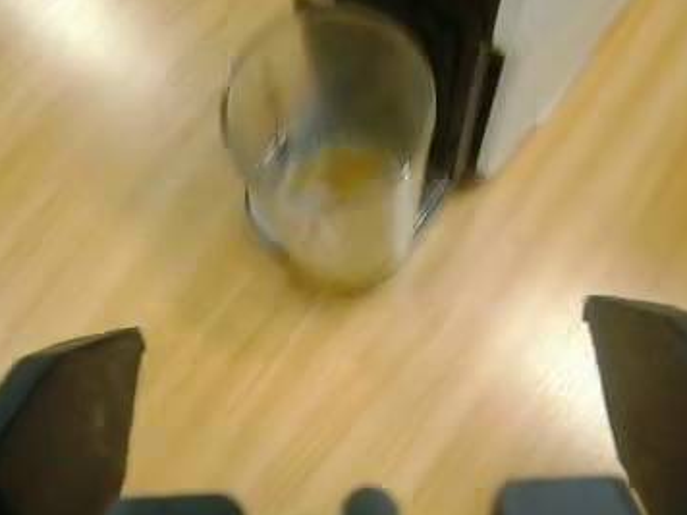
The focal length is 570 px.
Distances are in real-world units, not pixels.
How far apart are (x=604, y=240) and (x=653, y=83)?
0.094m

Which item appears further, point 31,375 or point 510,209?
point 510,209

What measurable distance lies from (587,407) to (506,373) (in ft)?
0.136

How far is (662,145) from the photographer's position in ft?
1.017

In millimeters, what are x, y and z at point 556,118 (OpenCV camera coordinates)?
(113, -72, 320)

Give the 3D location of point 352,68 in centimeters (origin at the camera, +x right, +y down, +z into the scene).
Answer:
(0.3, -6.7, 22.4)

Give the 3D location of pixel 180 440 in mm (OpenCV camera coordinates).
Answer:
(-80, 89, 272)

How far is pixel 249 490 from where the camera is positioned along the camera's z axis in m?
0.260

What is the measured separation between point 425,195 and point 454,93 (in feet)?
0.195

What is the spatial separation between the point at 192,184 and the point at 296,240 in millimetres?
109

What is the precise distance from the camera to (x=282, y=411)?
0.273m

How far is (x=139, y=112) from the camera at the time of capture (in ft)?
1.116

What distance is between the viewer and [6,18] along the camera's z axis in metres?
0.369

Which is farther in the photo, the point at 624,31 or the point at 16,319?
the point at 624,31

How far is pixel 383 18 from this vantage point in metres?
0.208

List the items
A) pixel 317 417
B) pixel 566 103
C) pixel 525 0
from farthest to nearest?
1. pixel 566 103
2. pixel 317 417
3. pixel 525 0

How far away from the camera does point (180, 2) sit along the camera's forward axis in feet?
1.194

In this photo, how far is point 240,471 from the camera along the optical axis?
264 mm

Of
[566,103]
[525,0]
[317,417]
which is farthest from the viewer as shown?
[566,103]

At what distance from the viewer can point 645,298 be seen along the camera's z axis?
0.920ft

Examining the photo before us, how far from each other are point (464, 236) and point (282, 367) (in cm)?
11.5

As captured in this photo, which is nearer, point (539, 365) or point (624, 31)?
point (539, 365)

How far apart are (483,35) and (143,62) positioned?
0.722 feet
